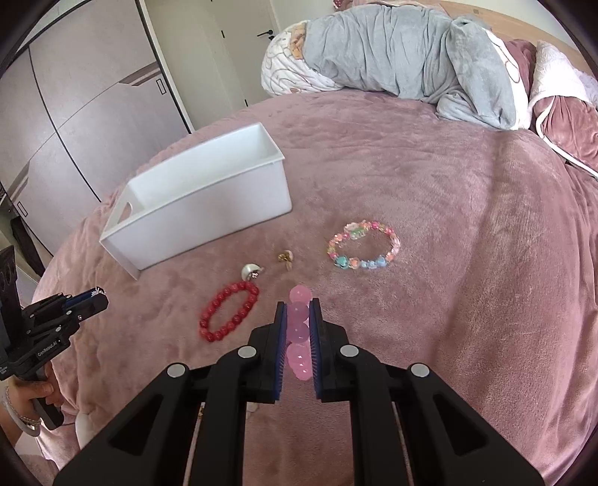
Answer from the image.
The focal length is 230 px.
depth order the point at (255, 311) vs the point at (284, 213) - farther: the point at (284, 213)
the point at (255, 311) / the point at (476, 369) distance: 0.215 m
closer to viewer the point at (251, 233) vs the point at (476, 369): the point at (476, 369)
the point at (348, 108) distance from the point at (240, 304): 0.653 m
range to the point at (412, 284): 0.194 m
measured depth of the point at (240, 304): 0.240 m
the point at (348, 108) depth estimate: 0.607 m
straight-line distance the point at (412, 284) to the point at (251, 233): 0.215 m
